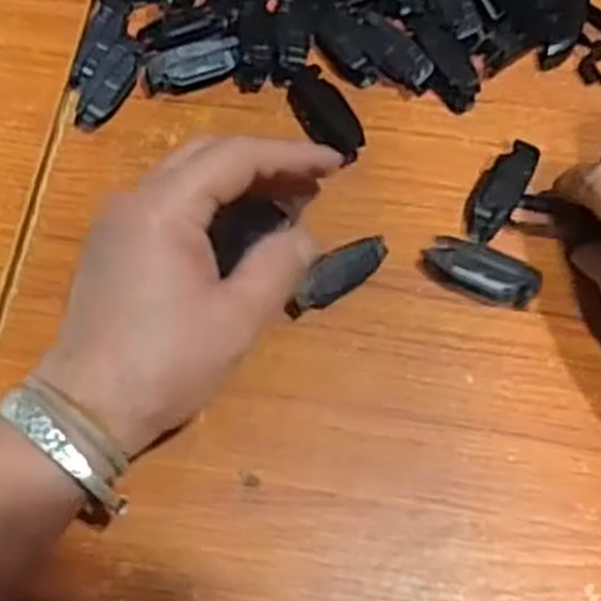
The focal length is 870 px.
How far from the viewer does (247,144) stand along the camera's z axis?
0.32m

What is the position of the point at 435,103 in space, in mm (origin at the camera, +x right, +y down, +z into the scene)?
(65, -96, 435)

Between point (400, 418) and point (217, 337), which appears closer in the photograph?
point (217, 337)

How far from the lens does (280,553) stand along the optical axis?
34.7 cm

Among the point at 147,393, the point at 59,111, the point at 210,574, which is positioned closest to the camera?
the point at 147,393

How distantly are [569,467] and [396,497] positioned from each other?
7.3cm

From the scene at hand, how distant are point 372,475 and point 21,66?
26.4 cm

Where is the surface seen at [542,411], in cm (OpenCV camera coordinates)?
(10.2, 4.7, 37.7)

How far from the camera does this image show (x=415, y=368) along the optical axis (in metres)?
0.38

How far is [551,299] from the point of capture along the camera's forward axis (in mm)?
396

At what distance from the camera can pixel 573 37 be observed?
44.0 cm

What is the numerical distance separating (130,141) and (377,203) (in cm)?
12.2

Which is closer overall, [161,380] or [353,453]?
[161,380]

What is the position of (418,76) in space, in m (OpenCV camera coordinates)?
(0.055, -0.106, 0.423)

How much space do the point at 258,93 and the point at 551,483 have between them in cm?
22.5

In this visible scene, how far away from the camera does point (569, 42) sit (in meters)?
0.44

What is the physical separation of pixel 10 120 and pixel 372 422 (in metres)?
0.23

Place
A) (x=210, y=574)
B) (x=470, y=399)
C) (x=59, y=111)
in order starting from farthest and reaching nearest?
(x=59, y=111)
(x=470, y=399)
(x=210, y=574)

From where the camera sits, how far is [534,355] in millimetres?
385

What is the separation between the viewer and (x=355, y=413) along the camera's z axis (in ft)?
1.21

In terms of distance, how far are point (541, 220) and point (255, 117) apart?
142 millimetres

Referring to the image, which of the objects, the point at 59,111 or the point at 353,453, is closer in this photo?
the point at 353,453

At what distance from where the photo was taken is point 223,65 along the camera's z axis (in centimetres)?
42.1
